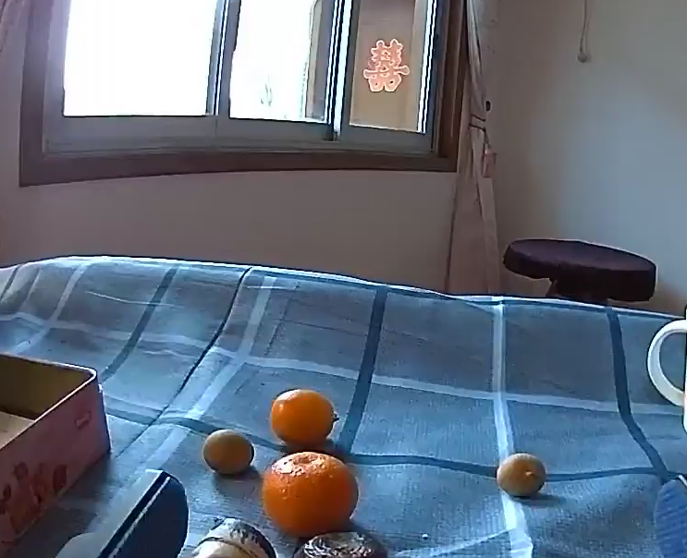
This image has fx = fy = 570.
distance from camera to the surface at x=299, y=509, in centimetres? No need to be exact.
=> The surface at x=299, y=509 is at a depth of 25 centimetres.
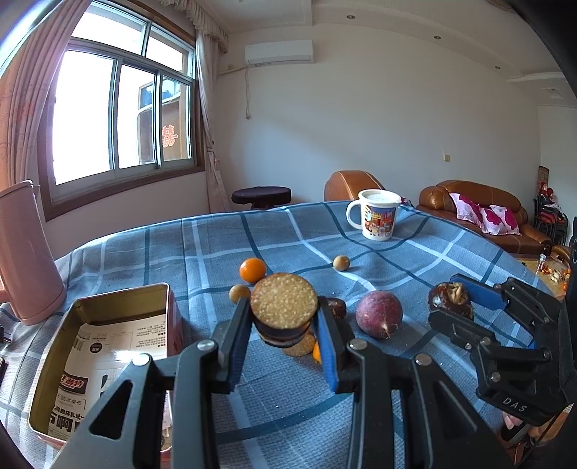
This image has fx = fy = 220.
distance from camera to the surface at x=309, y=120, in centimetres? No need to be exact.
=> The surface at x=309, y=120 is at a depth of 217 centimetres.
